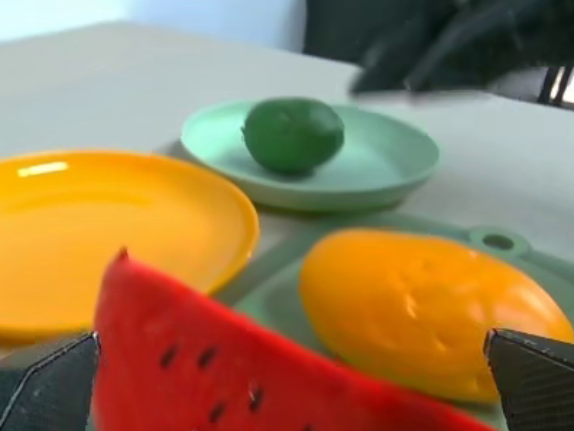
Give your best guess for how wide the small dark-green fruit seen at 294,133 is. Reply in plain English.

I'd put it at 7.0 cm.

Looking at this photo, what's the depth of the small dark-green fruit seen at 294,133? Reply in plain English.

It's roughly 38.2 cm from the lens.

